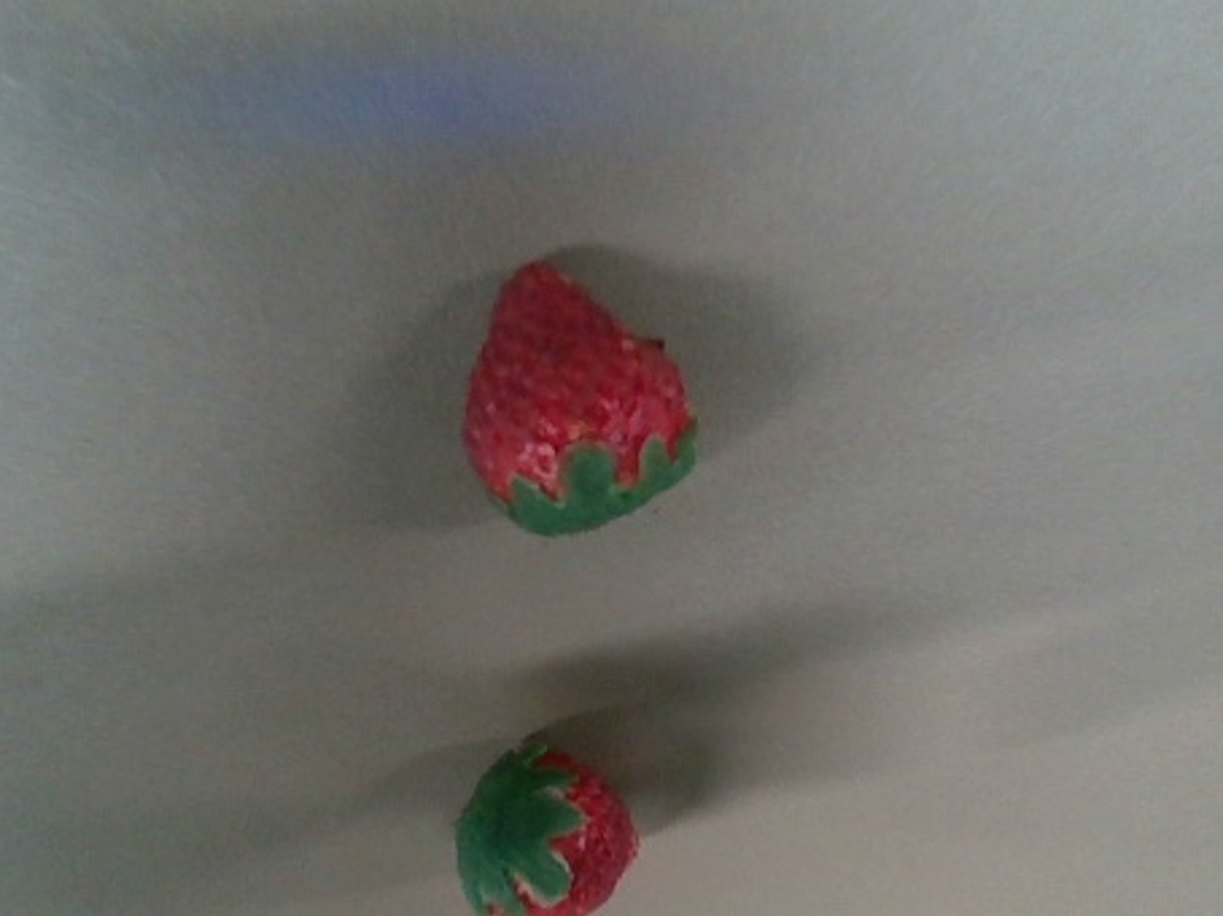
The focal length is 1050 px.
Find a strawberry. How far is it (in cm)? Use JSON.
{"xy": [580, 424], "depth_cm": 13.3}
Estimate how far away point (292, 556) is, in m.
0.18
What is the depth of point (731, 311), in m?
0.15
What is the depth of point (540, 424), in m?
0.13
